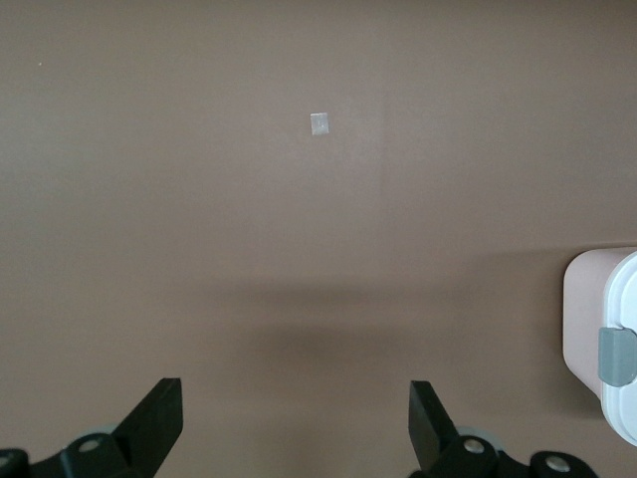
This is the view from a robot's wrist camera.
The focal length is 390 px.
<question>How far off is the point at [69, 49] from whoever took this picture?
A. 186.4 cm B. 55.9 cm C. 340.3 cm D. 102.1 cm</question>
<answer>B. 55.9 cm</answer>
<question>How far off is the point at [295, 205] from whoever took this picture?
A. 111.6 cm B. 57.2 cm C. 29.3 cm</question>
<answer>B. 57.2 cm</answer>
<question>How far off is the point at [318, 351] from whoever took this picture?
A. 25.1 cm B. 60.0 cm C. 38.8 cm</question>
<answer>B. 60.0 cm</answer>
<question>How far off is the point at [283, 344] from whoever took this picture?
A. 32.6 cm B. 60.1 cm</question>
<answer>B. 60.1 cm</answer>
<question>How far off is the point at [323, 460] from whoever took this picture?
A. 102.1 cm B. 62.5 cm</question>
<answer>B. 62.5 cm</answer>
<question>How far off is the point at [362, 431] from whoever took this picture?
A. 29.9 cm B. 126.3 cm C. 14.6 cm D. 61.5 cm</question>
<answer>D. 61.5 cm</answer>
